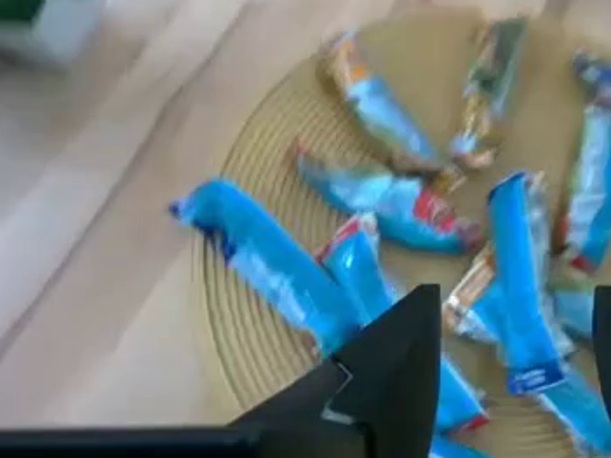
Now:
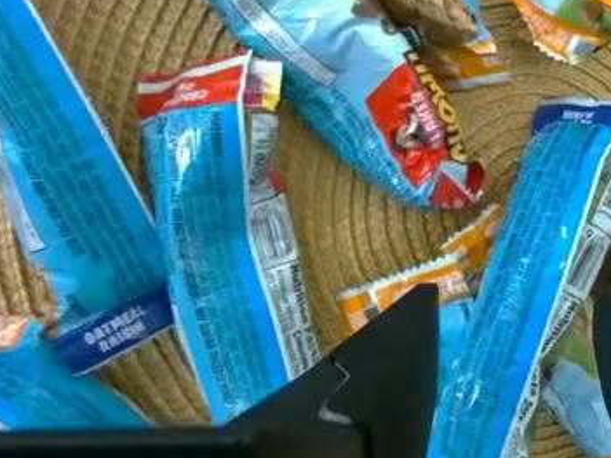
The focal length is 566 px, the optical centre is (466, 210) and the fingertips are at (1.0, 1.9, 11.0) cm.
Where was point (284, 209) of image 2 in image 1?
[396, 274]
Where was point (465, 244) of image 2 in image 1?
[485, 257]
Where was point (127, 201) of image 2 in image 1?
[333, 290]
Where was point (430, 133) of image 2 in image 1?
[445, 208]
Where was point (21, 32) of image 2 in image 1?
[278, 234]
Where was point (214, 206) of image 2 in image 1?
[366, 277]
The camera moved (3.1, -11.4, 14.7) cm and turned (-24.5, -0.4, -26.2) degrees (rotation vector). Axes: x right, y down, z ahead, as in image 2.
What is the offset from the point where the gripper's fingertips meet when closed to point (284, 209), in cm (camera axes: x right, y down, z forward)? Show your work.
Same point in image 1: (396, 274)
Lens distortion: small
Corrected for the turn = (396, 274) rotated by (24.5, 0.4, 26.2) degrees = (431, -5)
Parallax in y = -5 - 209 = -214 px
Pixels from centre = -5 - 210 = -215 px
Depth = (focal length · move down - pixels from centre · move ahead) / parallax = (566 · (-11.4) - (-215) · 14.7) / (-214) = (-6452.4 - (-3160.5)) / (-214) = -3291.9 / (-214) = 15.4 cm
Right of the camera = (x - centre x) · depth / focal length = (284 - 466) · 15.4 / 566 = -5.0 cm
Down from the camera = (y - centre y) · depth / focal length = (209 - 210) · 15.4 / 566 = 0.0 cm
Offset = (right, down, depth) - fingertips = (-5.0, 0.0, 15.4) - (1.0, 1.9, 11.0) = (-6.0, -1.9, 4.4) cm
Would closing now pinch that exact spot? no
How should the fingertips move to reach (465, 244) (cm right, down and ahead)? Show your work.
Same point in image 1: (485, 257)
Lens distortion: small
Corrected for the turn = (485, 257) rotated by (24.5, 0.4, 26.2) degrees = (523, 21)
Parallax in y = 21 - 244 = -223 px
Pixels from centre = 21 - 210 = -189 px
Depth = (focal length · move down - pixels from centre · move ahead) / parallax = (566 · (-11.4) - (-189) · 14.7) / (-223) = (-6452.4 - (-2778.3)) / (-223) = -3674.1 / (-223) = 16.5 cm
Right of the camera = (x - centre x) · depth / focal length = (465 - 466) · 16.5 / 566 = 0.0 cm
Down from the camera = (y - centre y) · depth / focal length = (244 - 210) · 16.5 / 566 = 1.0 cm
Offset = (right, down, depth) - fingertips = (0.0, 1.0, 16.5) - (1.0, 1.9, 11.0) = (-1.0, -0.9, 5.5) cm
Would closing now pinch that exact spot? no
